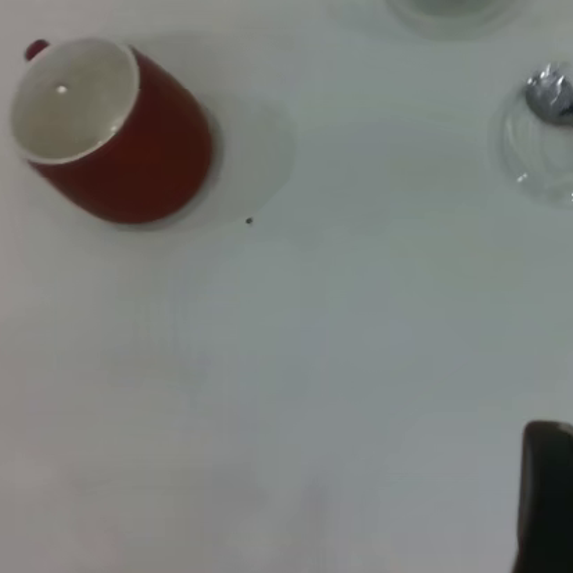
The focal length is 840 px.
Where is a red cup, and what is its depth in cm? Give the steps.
Pixel: (110, 129)
Edge pixels: (57, 189), (156, 65)
Size in pixels = sqrt((156 - 57)**2 + (189 - 65)**2) = 159 px
True size ~ 8.8 cm
Depth = focal length * true size / size in pixels = 840 * 8.8 / 159 = 46.5 cm
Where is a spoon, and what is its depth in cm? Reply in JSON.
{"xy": [551, 97], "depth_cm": 48.1}
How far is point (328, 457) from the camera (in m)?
0.445
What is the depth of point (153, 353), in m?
0.492
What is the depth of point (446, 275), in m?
0.462
